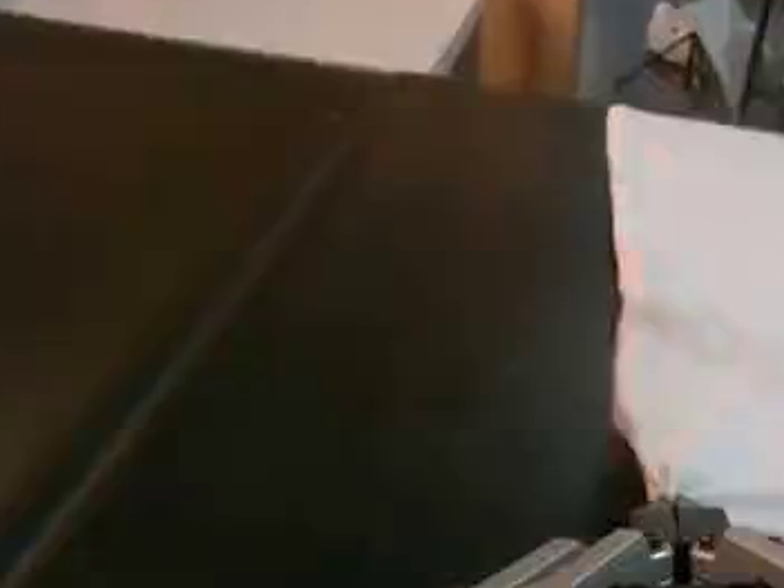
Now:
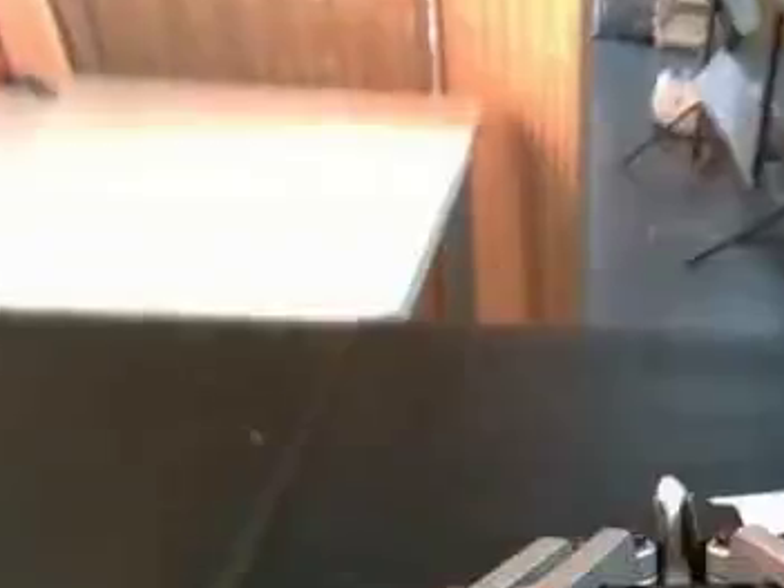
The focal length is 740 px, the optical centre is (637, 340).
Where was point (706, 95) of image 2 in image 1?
[702, 25]
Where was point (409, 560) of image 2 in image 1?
[444, 178]
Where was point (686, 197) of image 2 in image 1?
hidden
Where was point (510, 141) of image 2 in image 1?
[514, 8]
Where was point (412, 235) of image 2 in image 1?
[436, 35]
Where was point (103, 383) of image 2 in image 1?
[215, 78]
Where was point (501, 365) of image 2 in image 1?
[507, 106]
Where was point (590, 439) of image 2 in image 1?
[570, 146]
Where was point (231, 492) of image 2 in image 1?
[319, 137]
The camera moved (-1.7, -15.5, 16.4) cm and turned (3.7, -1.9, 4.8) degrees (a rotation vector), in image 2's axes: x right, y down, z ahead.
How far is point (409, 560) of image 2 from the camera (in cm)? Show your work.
In image 1: (444, 178)
Lens distortion: small
Without the rotation = (444, 178) rotated by (-3.7, 1.9, -4.8) degrees = (461, 244)
Shift in y = 244 - 560 = -316 px
Pixels from centre = 244 - 340 = -96 px
Depth = (focal length * move down - pixels from centre * move ahead) / shift = (740 * (-15.5) - (-96) * 16.4) / (-316) = (-11470 - (-1574.4)) / (-316) = -9895.6 / (-316) = 31.3 cm
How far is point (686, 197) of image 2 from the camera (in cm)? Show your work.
In image 1: hidden, so can't triangulate
Estimated depth ~ 304.2 cm
